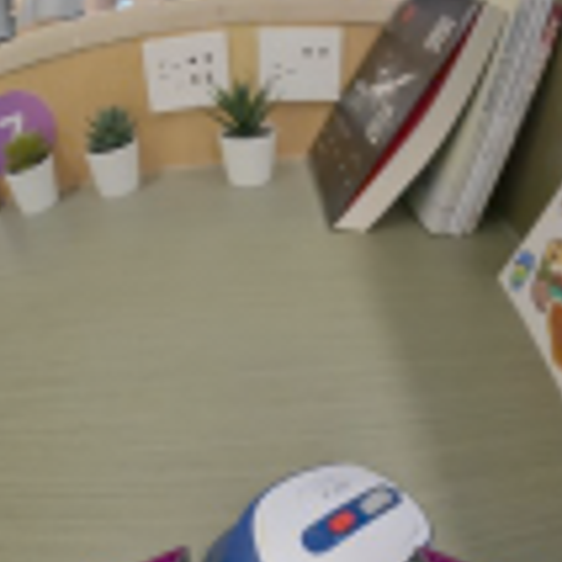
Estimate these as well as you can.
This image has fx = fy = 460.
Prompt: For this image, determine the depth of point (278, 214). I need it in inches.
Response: About 17.1 in

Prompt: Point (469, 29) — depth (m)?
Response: About 0.289 m

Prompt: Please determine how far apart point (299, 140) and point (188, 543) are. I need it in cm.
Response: About 44.7 cm

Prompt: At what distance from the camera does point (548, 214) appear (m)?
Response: About 0.309 m

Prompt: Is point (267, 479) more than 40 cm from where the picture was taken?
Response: Nope

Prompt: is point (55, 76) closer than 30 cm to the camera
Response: Nope

